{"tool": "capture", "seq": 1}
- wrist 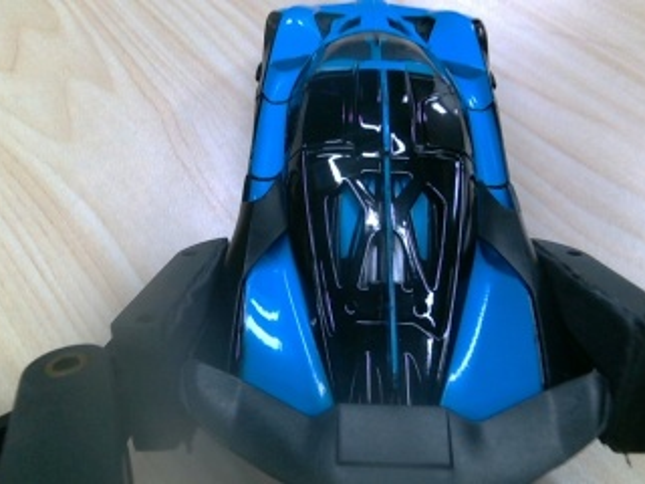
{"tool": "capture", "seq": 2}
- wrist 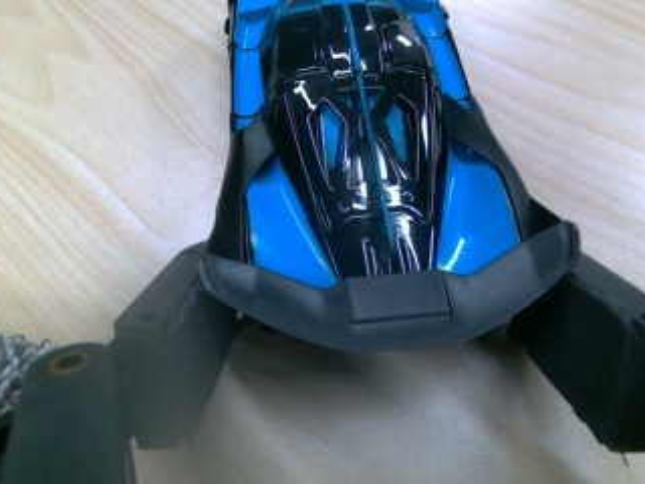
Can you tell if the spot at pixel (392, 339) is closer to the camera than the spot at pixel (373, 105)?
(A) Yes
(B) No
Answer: A
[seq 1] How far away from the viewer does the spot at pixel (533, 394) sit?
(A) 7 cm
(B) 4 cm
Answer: A
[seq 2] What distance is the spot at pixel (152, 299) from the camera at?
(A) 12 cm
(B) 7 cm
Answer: B
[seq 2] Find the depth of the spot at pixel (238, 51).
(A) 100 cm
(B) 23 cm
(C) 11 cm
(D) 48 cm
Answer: C
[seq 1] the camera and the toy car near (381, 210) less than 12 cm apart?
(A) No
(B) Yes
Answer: B
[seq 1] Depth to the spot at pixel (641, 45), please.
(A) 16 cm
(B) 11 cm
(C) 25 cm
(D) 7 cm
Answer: A
